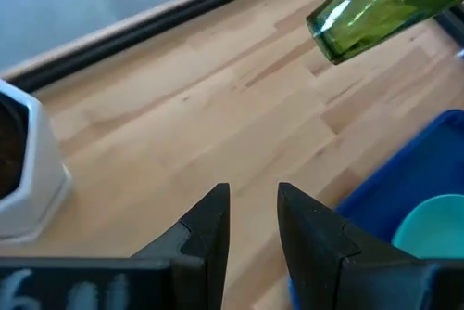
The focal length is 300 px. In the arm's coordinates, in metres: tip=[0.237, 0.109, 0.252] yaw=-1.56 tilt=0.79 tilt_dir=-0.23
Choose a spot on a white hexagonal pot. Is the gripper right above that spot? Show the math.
White hexagonal pot: pixel (10, 221)
Where the gripper would land: (188, 251)
Offset right in the image ≈ -0.152 m
Offset up in the image ≈ 0.014 m
Image right, in the arm's axes = (cos(yaw), sin(yaw)) = (cos(-1.56), sin(-1.56)) = (0.011, -1.000)
Image up, in the arm's axes = (-sin(yaw), cos(yaw)) = (1.000, 0.011)
Move = offset right × image right + offset up × image up = -0.152 × (0.011, -1.000) + 0.014 × (1.000, 0.011) = (0.012, 0.152) m
Goal = tip + move = (0.237, 0.109) + (0.012, 0.152) = (0.249, 0.261) m
Distance to move = √(0.012² + 0.152²) = 0.152 m
Lined up (within 0.02 m)? 0.152 ≥ 0.02, so no
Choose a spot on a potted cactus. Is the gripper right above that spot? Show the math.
Potted cactus: pixel (0, 174)
Where the gripper would land: (188, 251)
Offset right in the image ≈ -0.153 m
Offset up in the image ≈ 0.042 m
Image right, in the arm's axes = (cos(yaw), sin(yaw)) = (cos(-1.56), sin(-1.56)) = (0.011, -1.000)
Image up, in the arm's axes = (-sin(yaw), cos(yaw)) = (1.000, 0.011)
Move = offset right × image right + offset up × image up = -0.153 × (0.011, -1.000) + 0.042 × (1.000, 0.011) = (0.040, 0.153) m
Goal = tip + move = (0.237, 0.109) + (0.040, 0.153) = (0.277, 0.262) m
Distance to move = √(0.040² + 0.153²) = 0.158 m
Lined up (within 0.02 m)? 0.158 ≥ 0.02, so no
